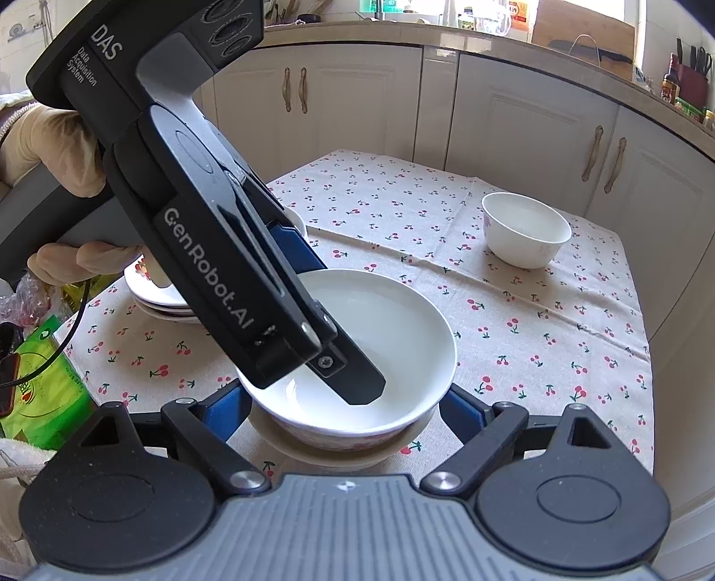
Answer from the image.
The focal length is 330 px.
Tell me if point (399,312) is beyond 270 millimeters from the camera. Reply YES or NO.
NO
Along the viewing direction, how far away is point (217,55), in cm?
about 10.8 centimeters
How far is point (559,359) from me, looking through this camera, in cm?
about 24.3 centimeters
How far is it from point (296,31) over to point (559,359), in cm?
about 91.5 centimeters
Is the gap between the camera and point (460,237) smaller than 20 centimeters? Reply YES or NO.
NO
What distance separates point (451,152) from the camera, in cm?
about 72.2 centimeters
